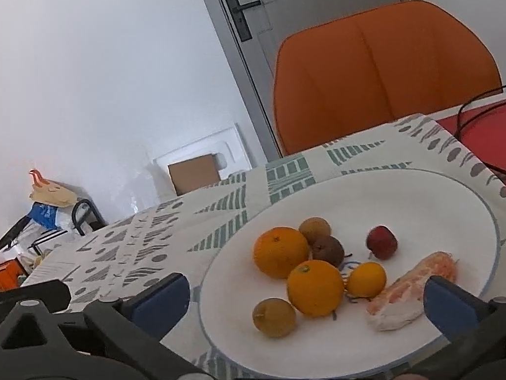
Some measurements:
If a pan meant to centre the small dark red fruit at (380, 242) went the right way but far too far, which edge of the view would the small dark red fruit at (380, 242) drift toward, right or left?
left
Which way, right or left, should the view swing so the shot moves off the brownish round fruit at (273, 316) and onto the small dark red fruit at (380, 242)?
right
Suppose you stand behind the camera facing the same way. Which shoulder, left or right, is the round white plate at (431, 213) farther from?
left
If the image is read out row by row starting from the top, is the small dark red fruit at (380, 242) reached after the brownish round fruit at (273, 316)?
no
